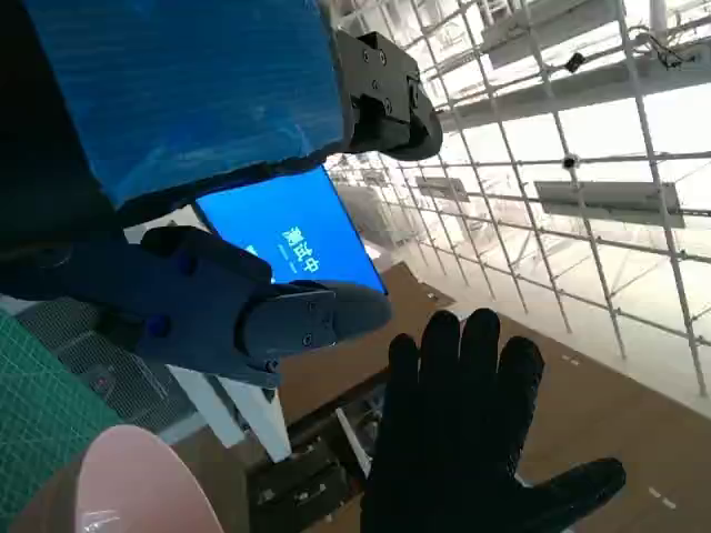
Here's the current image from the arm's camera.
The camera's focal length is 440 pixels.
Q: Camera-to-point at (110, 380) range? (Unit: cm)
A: ~123 cm
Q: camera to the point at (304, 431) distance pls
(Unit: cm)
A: ~343 cm
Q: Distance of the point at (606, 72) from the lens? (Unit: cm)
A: ~247 cm
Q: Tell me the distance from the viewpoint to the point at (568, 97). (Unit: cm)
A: ~277 cm
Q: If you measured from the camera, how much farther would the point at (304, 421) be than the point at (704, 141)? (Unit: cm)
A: ~120 cm
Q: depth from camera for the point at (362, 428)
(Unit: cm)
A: ~341 cm
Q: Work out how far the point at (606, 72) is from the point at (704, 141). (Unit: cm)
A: ~64 cm
